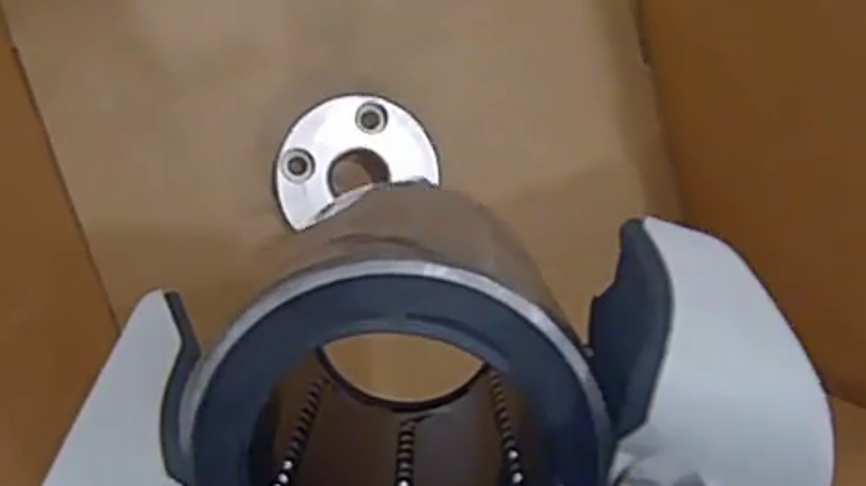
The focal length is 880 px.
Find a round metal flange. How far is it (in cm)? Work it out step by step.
Pixel: (367, 132)
Edge pixels: (275, 178), (421, 126)
Size in pixels = sqrt((421 - 275)^2 + (178 - 126)^2) = 155 px
Real size: about 5.3 cm
Distance = focal length * real size / size in pixels = 880 * 5.3 / 155 = 30.1 cm
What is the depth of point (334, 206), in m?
0.29
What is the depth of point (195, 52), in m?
0.31
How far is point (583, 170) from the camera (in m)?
0.33
